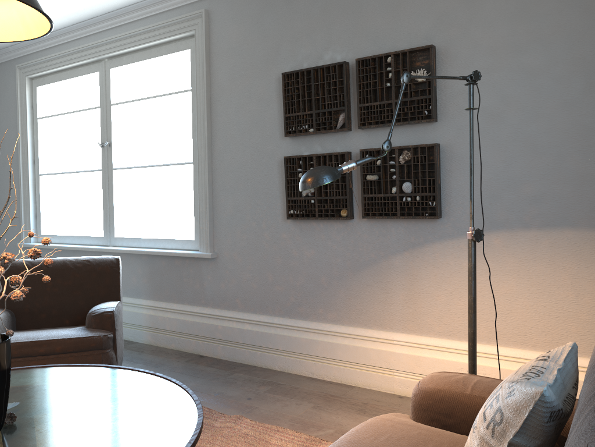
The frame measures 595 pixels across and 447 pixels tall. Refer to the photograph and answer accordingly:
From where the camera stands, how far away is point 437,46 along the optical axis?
9.41ft

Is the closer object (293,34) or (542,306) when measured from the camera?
(542,306)

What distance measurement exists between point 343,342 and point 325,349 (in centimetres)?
14

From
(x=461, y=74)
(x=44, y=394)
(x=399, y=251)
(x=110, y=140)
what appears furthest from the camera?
(x=110, y=140)

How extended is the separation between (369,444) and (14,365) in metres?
2.01

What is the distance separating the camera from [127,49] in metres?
4.27

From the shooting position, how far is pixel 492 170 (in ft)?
8.96

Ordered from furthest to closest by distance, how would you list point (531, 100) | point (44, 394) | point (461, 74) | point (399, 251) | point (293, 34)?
point (293, 34), point (399, 251), point (461, 74), point (531, 100), point (44, 394)

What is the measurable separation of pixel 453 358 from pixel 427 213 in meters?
0.81

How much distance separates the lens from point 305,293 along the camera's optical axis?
341 cm

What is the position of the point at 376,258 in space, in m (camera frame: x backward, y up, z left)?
(-3.12, -0.23, -0.48)

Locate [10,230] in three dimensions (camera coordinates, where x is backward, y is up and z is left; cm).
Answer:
(-541, -11, 302)

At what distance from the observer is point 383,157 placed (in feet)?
9.90

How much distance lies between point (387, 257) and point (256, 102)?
1417 millimetres

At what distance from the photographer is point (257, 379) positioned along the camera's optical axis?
332cm

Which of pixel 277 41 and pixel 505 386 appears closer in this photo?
pixel 505 386

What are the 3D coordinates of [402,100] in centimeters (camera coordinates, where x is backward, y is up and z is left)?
(-292, 68, -60)

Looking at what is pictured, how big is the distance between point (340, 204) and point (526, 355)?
1312mm

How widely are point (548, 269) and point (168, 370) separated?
248 centimetres

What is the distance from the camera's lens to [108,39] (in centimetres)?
436

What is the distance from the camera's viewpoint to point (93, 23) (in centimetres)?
445

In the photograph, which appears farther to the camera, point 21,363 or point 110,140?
point 110,140

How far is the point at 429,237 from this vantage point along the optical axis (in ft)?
9.62
